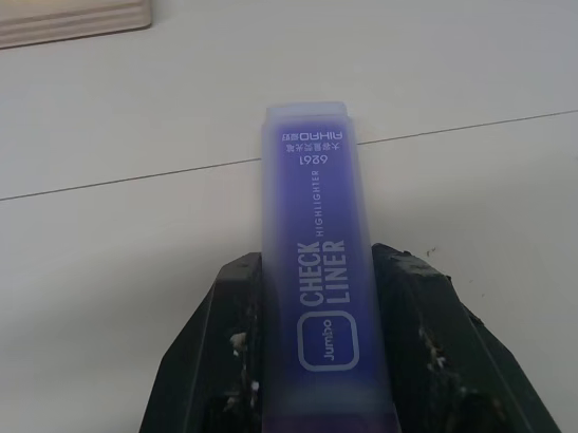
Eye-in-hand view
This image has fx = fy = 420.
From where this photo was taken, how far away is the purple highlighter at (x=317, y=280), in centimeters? 8.9
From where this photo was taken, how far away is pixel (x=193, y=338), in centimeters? 6.8
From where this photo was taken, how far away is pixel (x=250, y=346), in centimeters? 6.7
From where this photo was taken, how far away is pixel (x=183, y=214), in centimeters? 12.6
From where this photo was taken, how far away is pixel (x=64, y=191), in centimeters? 13.2
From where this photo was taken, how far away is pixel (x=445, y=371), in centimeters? 6.0
